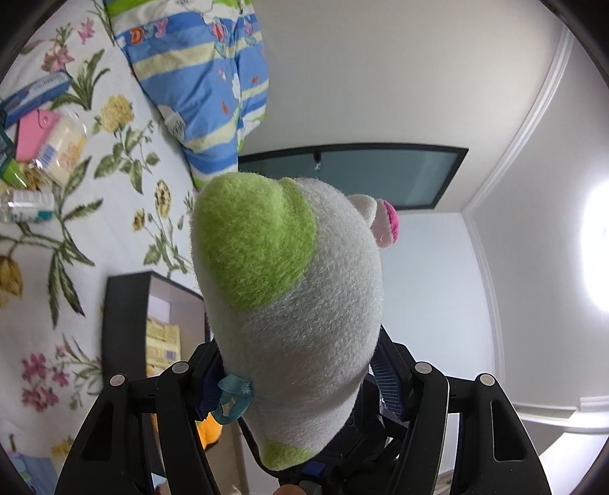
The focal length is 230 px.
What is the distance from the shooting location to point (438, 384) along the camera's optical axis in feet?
0.20

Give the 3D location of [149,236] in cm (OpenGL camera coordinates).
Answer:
(-33.5, 5.2, -43.1)

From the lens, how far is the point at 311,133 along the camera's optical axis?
4.325 ft

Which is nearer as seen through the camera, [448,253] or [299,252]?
[299,252]

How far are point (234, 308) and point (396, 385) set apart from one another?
2.41 inches

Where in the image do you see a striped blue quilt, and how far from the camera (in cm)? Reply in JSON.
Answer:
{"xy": [198, 84], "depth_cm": 38.2}

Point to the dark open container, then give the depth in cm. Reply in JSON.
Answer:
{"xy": [126, 328], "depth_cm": 26.5}

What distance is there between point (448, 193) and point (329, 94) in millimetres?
1549

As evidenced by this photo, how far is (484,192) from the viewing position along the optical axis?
1.76 m

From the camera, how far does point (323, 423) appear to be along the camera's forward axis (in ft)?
0.26

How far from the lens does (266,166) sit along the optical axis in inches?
61.22

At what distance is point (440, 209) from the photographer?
215.3 cm

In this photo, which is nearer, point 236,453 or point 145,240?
point 145,240

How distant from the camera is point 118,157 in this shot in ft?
1.04

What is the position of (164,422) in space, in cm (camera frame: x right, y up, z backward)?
(-3.9, -4.6, -4.6)

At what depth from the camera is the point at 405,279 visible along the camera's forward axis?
2010mm

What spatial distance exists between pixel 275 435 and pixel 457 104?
1.71 m

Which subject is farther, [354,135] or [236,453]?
[236,453]

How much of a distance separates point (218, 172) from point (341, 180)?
131.3 centimetres
